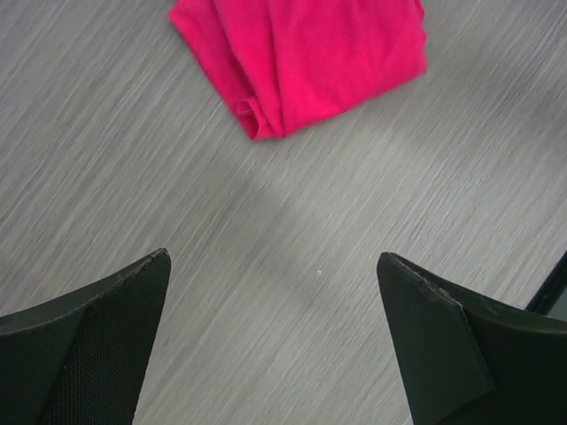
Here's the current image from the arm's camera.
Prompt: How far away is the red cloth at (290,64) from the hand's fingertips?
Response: 17.0 centimetres

